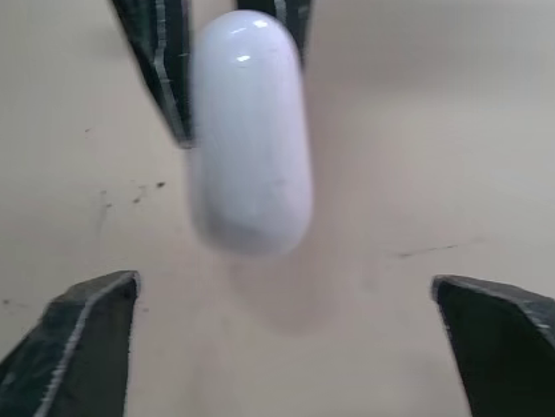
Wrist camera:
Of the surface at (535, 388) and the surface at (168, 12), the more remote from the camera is the surface at (168, 12).
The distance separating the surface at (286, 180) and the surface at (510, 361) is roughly 5.0 centimetres.
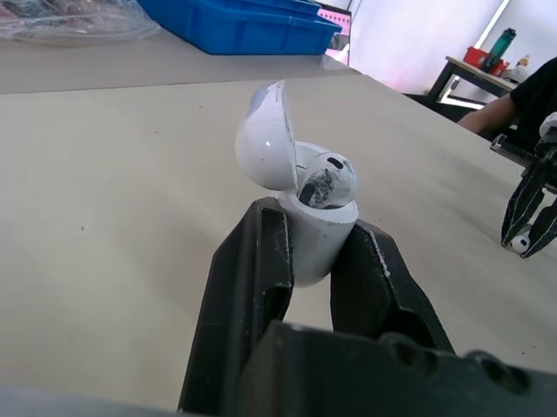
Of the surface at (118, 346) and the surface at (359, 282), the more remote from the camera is the surface at (118, 346).
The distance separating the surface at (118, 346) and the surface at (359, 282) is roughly 9.9 centimetres.
